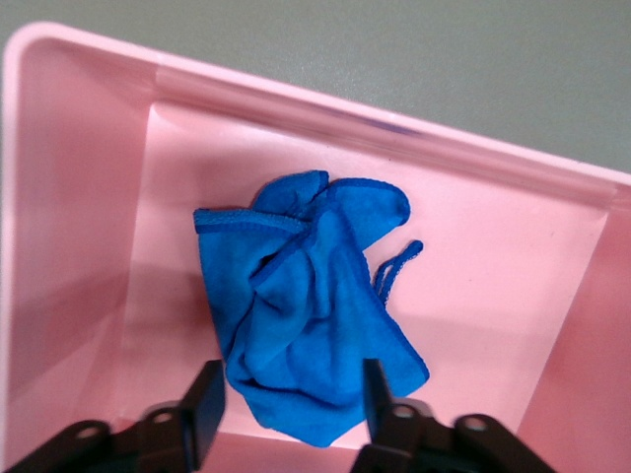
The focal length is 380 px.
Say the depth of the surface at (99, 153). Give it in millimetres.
174

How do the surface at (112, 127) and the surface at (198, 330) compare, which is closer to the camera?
surface at (112, 127)

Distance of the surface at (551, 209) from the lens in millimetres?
247

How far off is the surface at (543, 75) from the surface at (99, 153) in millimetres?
248

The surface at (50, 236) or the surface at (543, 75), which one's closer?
surface at (50, 236)

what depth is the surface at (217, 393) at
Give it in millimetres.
145

